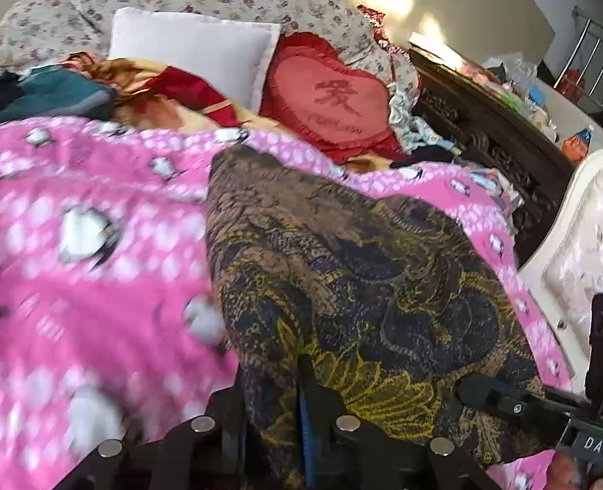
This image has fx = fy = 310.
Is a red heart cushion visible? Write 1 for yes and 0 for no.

1

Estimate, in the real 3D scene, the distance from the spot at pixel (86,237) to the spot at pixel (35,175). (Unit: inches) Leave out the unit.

4.1

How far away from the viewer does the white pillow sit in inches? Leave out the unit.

21.6

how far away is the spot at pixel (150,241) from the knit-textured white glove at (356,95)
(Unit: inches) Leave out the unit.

Can't see any knit-textured white glove.

